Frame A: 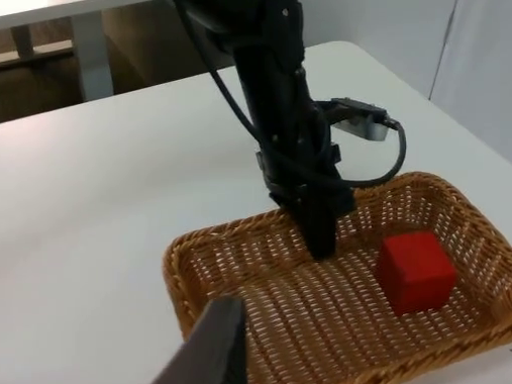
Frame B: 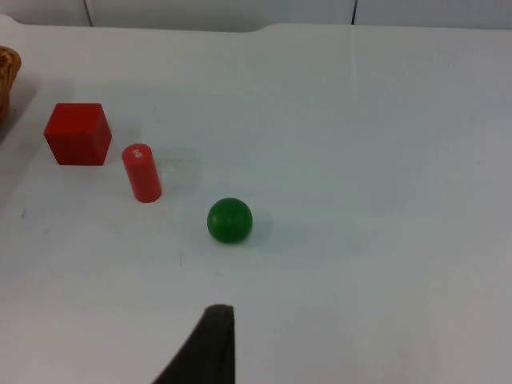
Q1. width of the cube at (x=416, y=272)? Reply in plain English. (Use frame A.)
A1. The cube at (x=416, y=272): about 7.5 centimetres.

